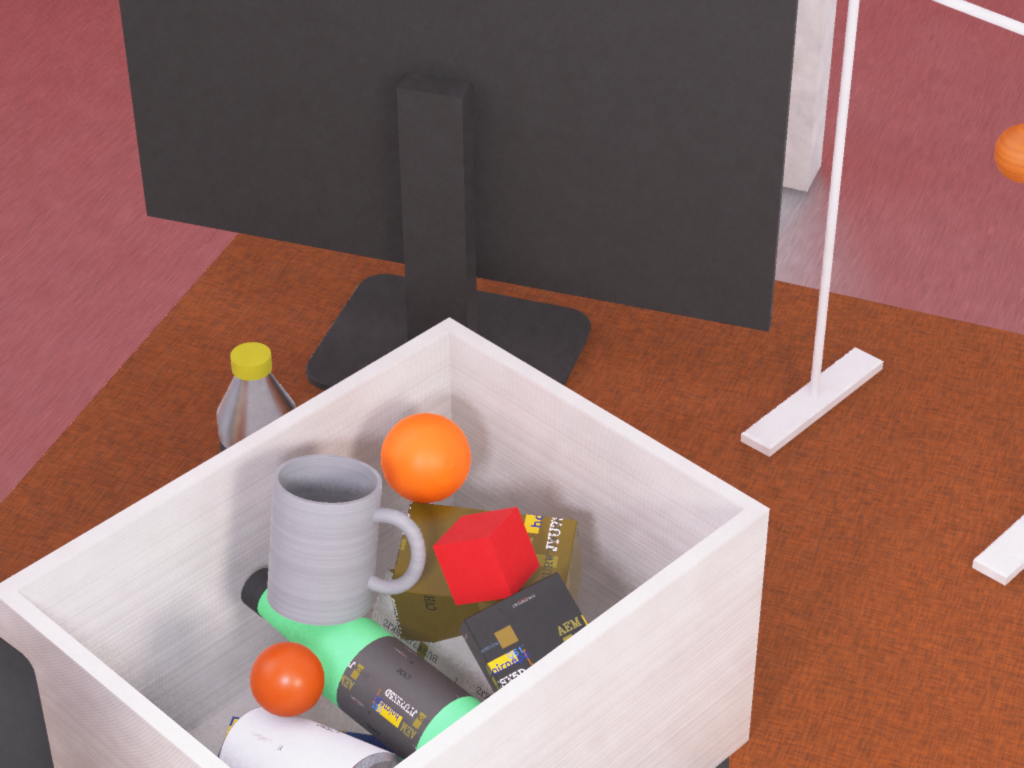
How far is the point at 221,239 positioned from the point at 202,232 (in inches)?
1.42

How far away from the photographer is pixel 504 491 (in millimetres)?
1623

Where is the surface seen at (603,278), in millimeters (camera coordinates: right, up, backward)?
(76, 87, -1814)

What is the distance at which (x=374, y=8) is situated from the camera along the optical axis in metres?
1.726

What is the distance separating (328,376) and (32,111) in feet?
6.118

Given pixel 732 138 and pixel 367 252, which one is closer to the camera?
pixel 732 138

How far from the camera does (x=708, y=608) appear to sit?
1425 millimetres

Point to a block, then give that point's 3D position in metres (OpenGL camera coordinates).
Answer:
[486, 556], at (-0.017, -0.112, -1.423)

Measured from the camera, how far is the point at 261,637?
1579mm

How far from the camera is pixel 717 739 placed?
1.523 m

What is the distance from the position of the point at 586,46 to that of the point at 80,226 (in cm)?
177.8

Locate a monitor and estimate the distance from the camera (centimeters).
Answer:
(479, 154), 177.8 centimeters

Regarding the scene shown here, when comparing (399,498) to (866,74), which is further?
(866,74)

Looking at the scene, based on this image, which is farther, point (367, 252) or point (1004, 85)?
point (1004, 85)

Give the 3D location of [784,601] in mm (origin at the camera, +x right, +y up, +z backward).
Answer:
(208, -166, -1673)

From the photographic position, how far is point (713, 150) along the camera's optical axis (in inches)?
67.14

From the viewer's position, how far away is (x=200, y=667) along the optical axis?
1.542 metres

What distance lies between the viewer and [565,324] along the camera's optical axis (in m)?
1.936

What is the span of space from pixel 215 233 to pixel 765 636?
1.822 m
